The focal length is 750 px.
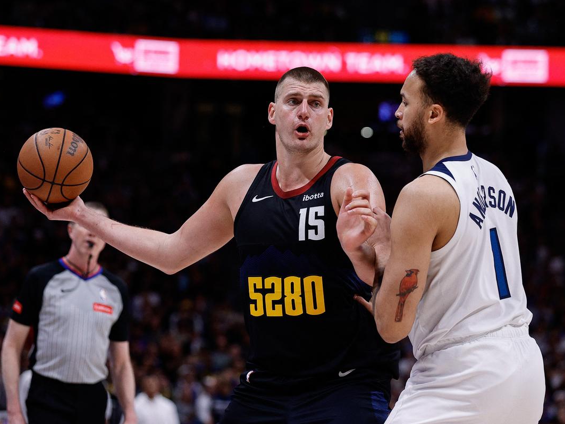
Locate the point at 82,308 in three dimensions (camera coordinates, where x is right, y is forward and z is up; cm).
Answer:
(-150, 560, -72)

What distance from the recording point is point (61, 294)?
5622 mm

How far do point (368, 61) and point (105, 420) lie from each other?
1342 cm

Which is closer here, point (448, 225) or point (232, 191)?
point (448, 225)

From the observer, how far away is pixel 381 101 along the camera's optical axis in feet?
75.2

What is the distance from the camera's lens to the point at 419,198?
2825mm

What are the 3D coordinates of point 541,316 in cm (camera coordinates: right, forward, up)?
(523, 1513, -210)

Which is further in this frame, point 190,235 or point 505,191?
point 190,235

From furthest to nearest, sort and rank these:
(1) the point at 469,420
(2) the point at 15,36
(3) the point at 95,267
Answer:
(2) the point at 15,36, (3) the point at 95,267, (1) the point at 469,420

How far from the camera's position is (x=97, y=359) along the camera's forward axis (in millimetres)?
5553

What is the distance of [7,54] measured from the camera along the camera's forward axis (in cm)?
1652

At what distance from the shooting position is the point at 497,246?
2975 mm

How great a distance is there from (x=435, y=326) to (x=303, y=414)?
88 cm

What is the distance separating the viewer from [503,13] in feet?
67.3

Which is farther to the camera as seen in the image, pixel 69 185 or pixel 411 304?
pixel 69 185

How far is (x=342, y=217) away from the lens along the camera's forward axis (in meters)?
3.09

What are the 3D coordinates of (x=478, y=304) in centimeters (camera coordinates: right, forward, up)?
(75, 289, -36)

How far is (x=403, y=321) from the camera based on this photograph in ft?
9.36

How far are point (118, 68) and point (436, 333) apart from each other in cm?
1549

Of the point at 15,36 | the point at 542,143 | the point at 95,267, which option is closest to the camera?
the point at 95,267

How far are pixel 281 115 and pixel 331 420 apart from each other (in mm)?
1585

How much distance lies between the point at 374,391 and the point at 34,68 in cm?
1839

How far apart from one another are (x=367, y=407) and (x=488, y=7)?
18823 millimetres
